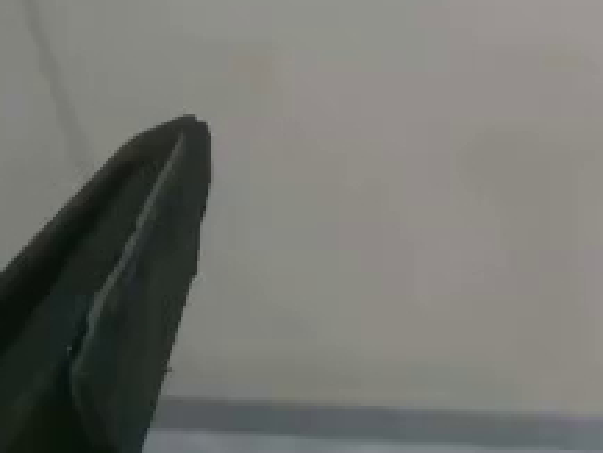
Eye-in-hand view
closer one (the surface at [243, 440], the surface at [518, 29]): the surface at [518, 29]
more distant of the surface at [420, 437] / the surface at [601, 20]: the surface at [420, 437]
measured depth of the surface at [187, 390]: 36.7 inches
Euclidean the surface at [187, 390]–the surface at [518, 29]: 20.5 inches
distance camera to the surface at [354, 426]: 35.2 inches
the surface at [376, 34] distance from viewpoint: 23.9 inches
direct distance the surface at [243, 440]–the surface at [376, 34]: 18.0 inches
